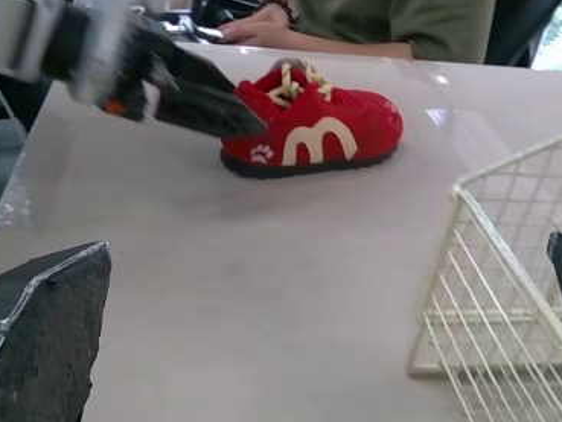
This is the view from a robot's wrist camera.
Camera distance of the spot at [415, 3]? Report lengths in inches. Somewhere near 33.3 inches.
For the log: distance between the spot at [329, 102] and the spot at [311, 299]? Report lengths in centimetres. It comes to 17.2 centimetres.
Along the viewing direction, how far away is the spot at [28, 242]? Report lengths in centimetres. It's roughly 34.1 centimetres from the lens.
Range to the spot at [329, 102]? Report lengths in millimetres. It's about 441 millimetres away.
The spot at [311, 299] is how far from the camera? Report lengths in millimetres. It's roughly 328 millimetres from the lens.
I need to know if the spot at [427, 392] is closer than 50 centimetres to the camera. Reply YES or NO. YES
